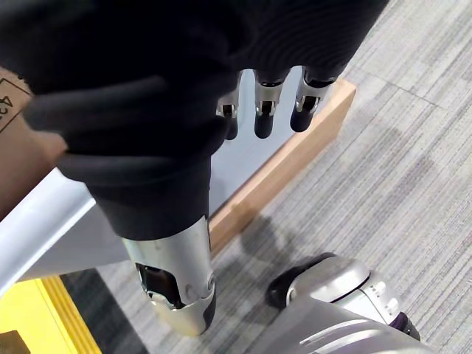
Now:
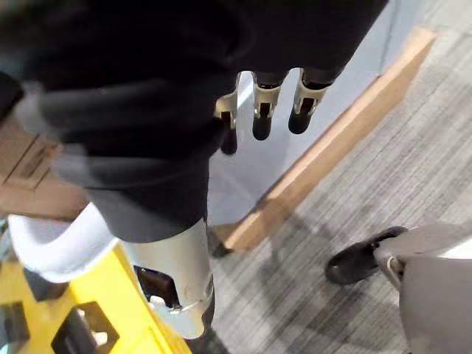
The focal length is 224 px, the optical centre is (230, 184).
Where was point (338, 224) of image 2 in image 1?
[278, 248]
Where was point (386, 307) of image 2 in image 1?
hidden
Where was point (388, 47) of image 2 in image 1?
hidden
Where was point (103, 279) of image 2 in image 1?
[26, 310]
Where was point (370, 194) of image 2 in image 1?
[307, 221]
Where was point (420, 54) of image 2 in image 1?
[346, 101]
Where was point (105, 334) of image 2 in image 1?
out of view
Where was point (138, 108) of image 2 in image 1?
on the gripper
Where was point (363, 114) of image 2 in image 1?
[297, 150]
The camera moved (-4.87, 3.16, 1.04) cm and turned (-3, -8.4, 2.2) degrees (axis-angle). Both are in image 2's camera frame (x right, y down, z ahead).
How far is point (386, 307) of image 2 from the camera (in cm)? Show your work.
In image 1: hidden, so can't triangulate
Estimated depth ≈ 46.5 cm
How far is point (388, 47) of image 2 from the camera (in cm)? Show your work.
In image 1: hidden, so can't triangulate
Estimated depth ≈ 34.0 cm
